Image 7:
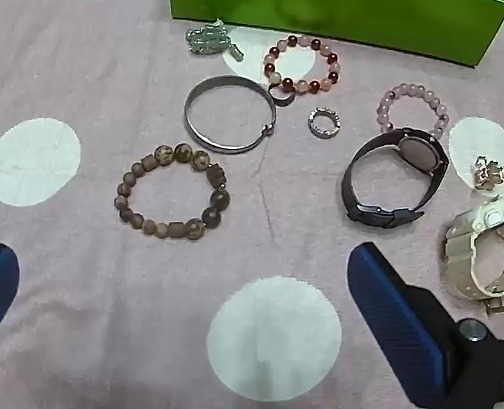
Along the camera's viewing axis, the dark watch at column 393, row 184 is 25 cm out.
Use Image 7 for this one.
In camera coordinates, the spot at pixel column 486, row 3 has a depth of 24 cm.
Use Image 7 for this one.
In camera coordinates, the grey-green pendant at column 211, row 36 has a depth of 28 cm.
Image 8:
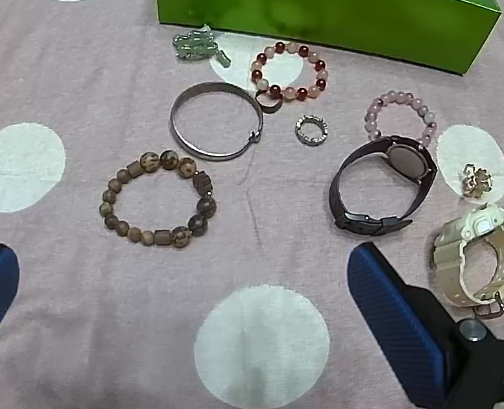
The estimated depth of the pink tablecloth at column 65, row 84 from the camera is 26 cm.
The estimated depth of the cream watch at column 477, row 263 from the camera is 24 cm.
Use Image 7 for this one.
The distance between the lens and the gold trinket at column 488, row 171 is 25 cm.
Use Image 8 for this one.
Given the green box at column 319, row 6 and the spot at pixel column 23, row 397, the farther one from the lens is the green box at column 319, row 6.
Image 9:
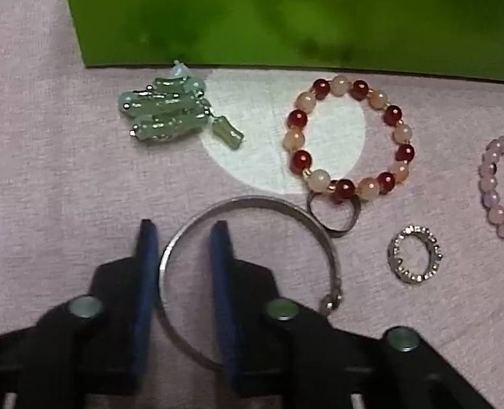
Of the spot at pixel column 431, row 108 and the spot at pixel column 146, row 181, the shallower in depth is the spot at pixel column 146, row 181.
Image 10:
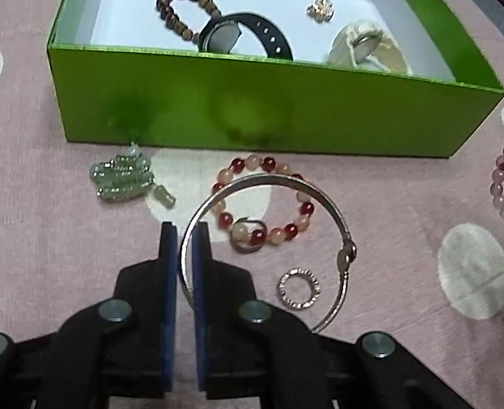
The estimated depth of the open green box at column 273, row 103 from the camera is 20 cm.
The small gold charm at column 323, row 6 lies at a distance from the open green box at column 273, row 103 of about 17 cm.
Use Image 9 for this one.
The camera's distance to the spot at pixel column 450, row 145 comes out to 17 cm.
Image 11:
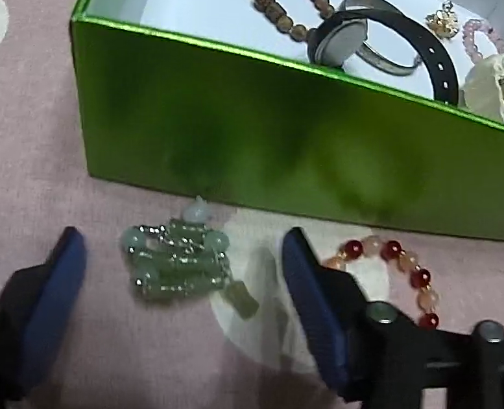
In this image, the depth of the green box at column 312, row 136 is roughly 10 cm.
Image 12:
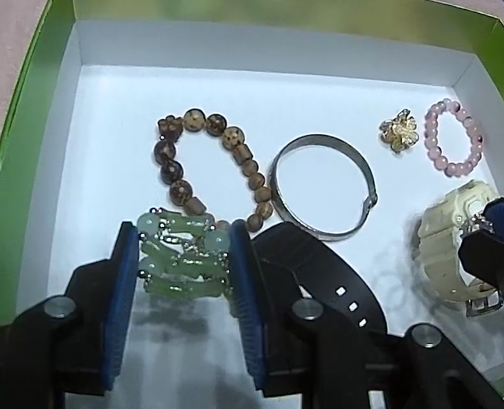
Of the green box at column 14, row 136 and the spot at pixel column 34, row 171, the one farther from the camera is the spot at pixel column 34, row 171.
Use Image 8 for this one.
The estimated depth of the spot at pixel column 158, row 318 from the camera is 20 cm.
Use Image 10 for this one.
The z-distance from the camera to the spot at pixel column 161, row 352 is 8 cm.
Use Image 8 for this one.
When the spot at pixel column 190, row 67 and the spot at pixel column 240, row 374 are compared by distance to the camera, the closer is the spot at pixel column 240, row 374.
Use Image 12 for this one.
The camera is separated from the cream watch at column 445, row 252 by 18 cm.
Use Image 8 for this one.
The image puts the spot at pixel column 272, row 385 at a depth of 20 cm.
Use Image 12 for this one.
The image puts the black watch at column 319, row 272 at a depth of 13 cm.
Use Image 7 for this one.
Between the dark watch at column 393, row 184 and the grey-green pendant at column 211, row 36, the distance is 17 cm.
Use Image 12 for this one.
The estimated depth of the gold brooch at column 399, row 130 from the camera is 22 cm.
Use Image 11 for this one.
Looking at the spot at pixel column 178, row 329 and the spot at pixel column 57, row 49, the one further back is the spot at pixel column 57, row 49.
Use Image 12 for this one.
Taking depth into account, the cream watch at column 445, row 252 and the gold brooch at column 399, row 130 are 8 cm apart.
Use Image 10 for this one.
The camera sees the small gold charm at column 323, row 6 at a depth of 32 cm.
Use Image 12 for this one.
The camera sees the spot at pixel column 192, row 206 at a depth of 18 cm.
